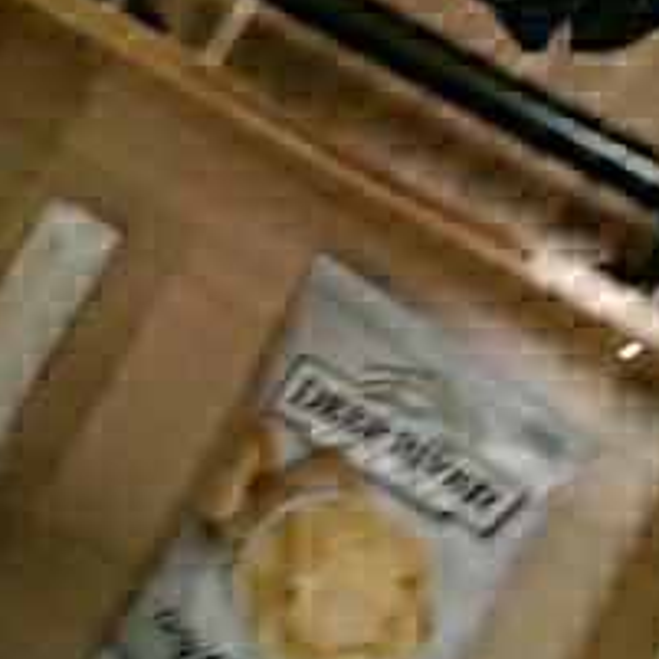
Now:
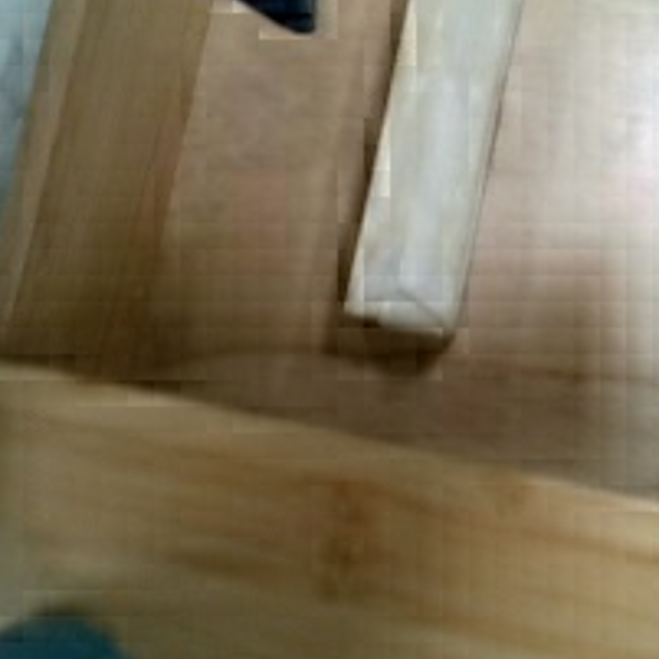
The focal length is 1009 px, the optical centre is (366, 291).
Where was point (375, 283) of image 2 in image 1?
out of view
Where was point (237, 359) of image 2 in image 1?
out of view
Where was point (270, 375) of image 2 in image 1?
out of view
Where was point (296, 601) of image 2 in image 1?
out of view
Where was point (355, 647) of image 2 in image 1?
out of view
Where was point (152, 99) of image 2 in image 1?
out of view
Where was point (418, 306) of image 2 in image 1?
out of view
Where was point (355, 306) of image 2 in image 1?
out of view
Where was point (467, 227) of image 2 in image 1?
out of view
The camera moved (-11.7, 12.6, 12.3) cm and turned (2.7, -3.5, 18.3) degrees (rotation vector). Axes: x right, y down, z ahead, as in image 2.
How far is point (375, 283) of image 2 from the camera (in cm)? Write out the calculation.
In image 1: out of view, so can't triangulate
Depth by eye: about 26.7 cm
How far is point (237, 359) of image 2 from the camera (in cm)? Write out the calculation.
In image 1: out of view, so can't triangulate
Depth by eye: about 30.0 cm
